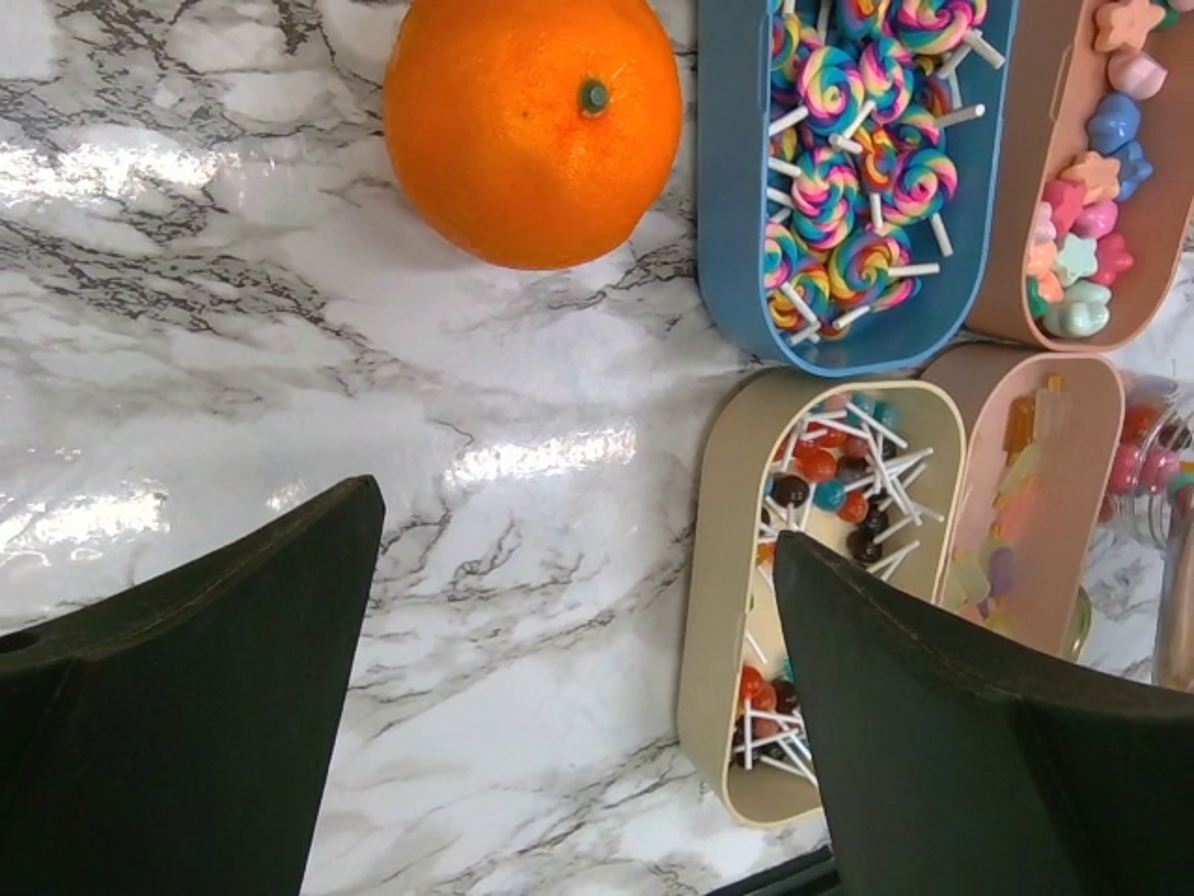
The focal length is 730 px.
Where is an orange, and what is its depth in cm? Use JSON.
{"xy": [532, 122], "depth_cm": 15.8}
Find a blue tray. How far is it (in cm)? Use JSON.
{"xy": [849, 157], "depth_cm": 25.5}
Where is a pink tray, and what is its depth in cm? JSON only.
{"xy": [1101, 140], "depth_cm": 31.7}
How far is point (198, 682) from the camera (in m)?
0.086
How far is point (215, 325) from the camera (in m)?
0.204
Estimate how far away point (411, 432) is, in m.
0.237
